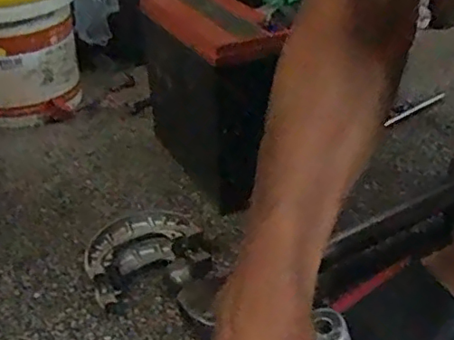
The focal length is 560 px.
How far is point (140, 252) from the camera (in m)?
0.454
